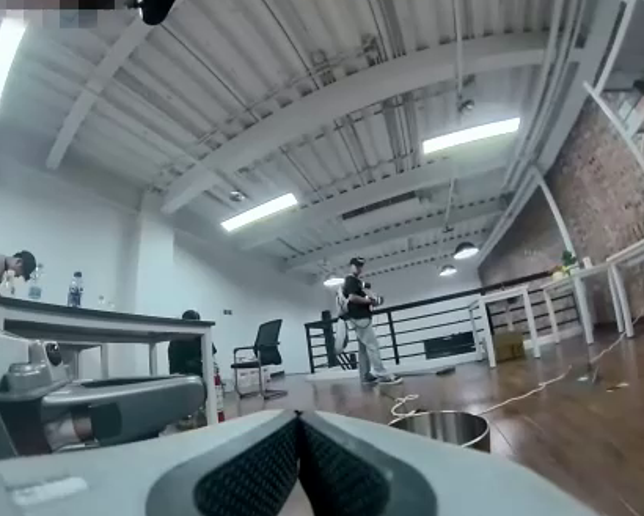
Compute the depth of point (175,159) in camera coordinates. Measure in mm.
2696 mm

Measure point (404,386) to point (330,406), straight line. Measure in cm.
87.9 cm

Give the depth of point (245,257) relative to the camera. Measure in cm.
487.9 cm

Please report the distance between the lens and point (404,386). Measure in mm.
2163 mm

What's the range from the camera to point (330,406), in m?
1.768 m

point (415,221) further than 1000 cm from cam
nope

